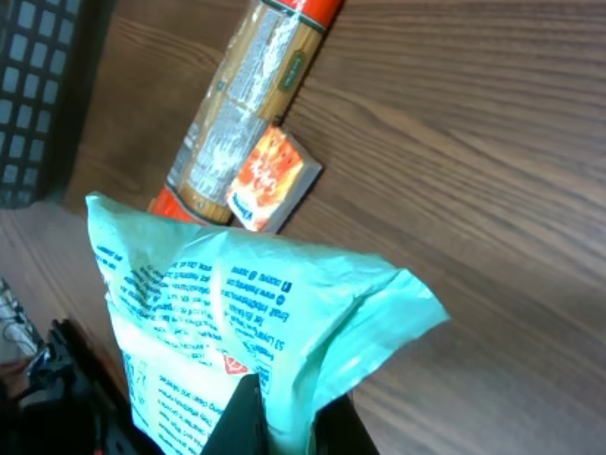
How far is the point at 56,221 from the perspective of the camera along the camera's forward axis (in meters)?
0.637

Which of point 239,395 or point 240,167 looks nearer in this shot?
point 239,395

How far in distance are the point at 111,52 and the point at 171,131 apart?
0.608 ft

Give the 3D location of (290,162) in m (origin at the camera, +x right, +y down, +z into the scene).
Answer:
(-0.009, -0.048, 0.354)

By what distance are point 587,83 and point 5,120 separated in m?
0.574

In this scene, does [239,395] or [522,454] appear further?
[522,454]

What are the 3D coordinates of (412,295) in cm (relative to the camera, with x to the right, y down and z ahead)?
(1.9, 1.2, 8.4)

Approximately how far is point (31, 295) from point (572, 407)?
2.185 feet

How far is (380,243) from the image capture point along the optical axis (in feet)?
1.085

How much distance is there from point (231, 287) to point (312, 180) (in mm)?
272

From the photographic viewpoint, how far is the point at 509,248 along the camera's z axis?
0.277 meters

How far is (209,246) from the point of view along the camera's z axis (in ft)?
0.366

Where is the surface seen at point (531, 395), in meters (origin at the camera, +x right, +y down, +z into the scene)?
(0.126, 0.093, 0.262)

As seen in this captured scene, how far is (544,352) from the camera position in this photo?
26.1 centimetres

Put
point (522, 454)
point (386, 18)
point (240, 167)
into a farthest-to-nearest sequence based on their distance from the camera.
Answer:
point (240, 167)
point (386, 18)
point (522, 454)

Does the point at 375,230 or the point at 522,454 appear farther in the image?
the point at 375,230

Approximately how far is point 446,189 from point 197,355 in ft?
0.775

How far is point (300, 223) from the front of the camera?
0.376 meters

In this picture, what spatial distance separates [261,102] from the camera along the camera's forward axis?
38.1 cm

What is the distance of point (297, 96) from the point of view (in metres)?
0.391

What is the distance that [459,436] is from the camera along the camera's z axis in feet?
0.933

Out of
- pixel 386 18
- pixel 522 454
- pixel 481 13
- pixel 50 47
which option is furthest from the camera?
pixel 50 47

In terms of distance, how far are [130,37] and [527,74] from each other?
464mm
